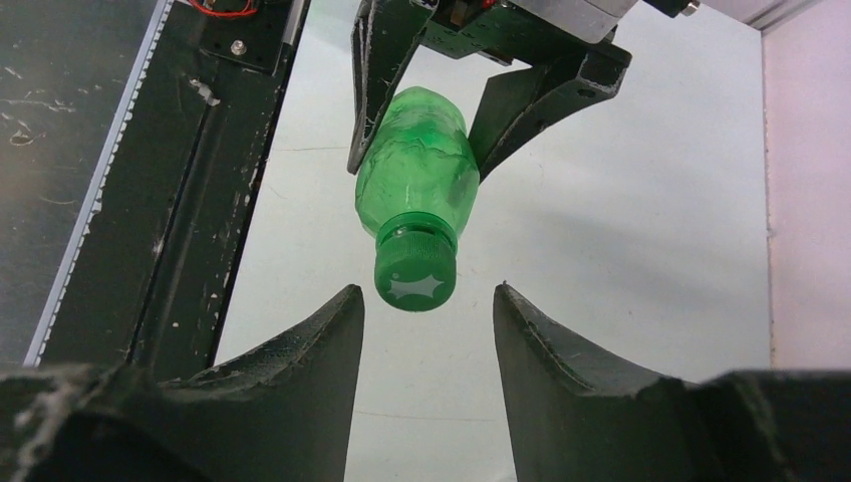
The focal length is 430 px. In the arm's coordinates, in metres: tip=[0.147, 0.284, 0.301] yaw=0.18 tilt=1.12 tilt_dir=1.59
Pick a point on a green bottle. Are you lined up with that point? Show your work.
Green bottle: at (417, 178)
Going straight down, the gripper lands at: (421, 295)
Offset right in the picture ≈ 0.003 m
Offset up in the picture ≈ 0.049 m
Picture right, in the arm's axes = (cos(yaw), sin(yaw)) = (cos(0.18), sin(0.18)) = (0.984, 0.179)
Picture up, in the arm's axes = (-sin(yaw), cos(yaw)) = (-0.179, 0.984)
Move = offset right × picture right + offset up × picture up = 0.003 × (0.984, 0.179) + 0.049 × (-0.179, 0.984) = (-0.006, 0.049) m
Goal = tip + move = (0.147, 0.284) + (-0.006, 0.049) = (0.141, 0.333) m
Length of the move = √((-0.006)² + 0.049²) = 0.049 m
Lined up (within 0.02 m)? 0.049 ≥ 0.02, so no
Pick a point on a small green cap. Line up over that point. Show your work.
Small green cap: at (414, 260)
Going straight down, the gripper lands at: (421, 295)
Offset right in the picture ≈ -0.005 m
Offset up in the picture ≈ 0.011 m
Picture right, in the arm's axes = (cos(yaw), sin(yaw)) = (cos(0.18), sin(0.18)) = (0.984, 0.179)
Picture up, in the arm's axes = (-sin(yaw), cos(yaw)) = (-0.179, 0.984)
Move = offset right × picture right + offset up × picture up = -0.005 × (0.984, 0.179) + 0.011 × (-0.179, 0.984) = (-0.007, 0.010) m
Goal = tip + move = (0.147, 0.284) + (-0.007, 0.010) = (0.140, 0.294) m
Length of the move = √((-0.007)² + 0.010²) = 0.012 m
Lined up already (within 0.02 m)? 0.012 < 0.02, so yes
